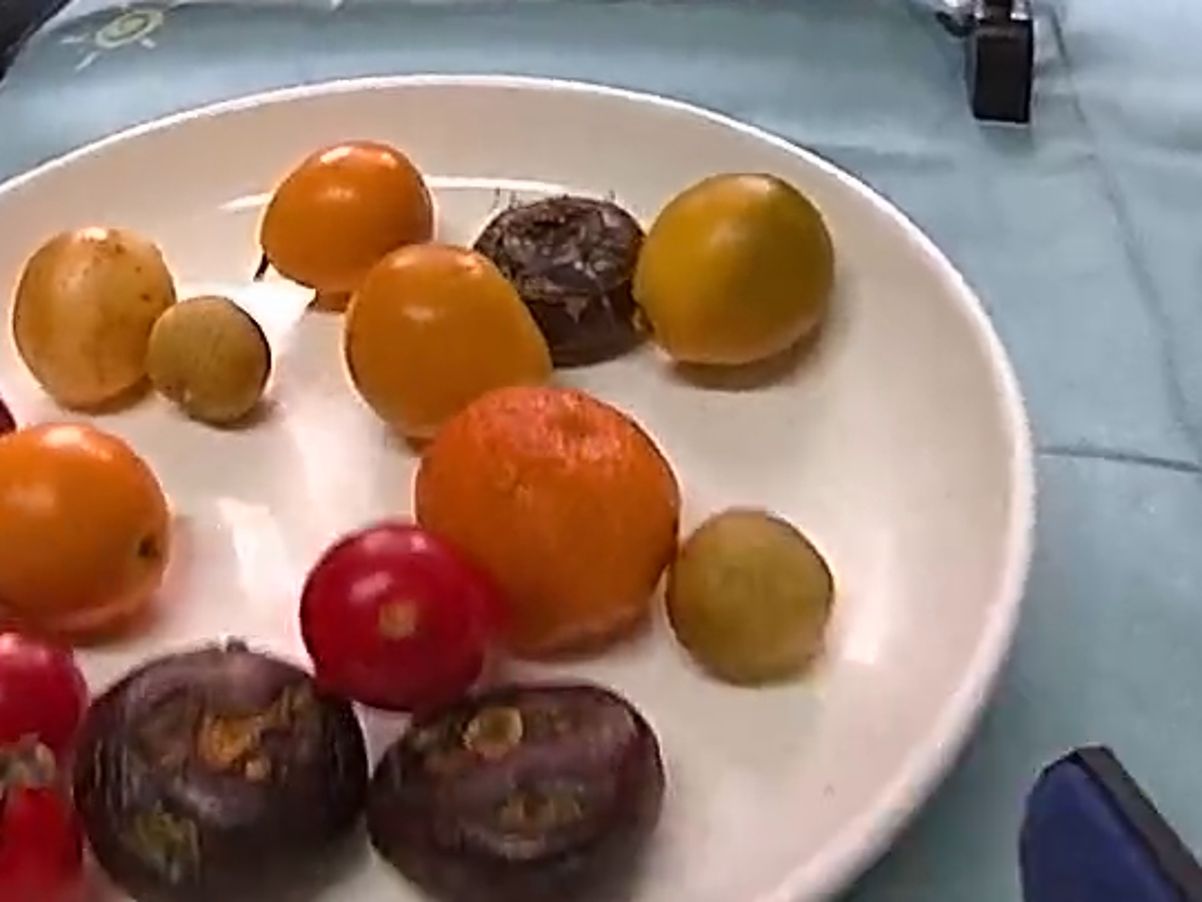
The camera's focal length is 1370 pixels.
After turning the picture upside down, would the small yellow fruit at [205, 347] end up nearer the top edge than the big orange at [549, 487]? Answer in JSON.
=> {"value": "no"}
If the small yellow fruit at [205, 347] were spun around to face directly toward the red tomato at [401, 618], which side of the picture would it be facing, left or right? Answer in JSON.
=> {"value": "right"}
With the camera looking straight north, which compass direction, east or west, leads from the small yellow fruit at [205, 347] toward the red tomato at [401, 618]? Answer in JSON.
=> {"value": "east"}
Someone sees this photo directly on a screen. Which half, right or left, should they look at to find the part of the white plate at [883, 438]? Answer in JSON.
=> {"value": "right"}
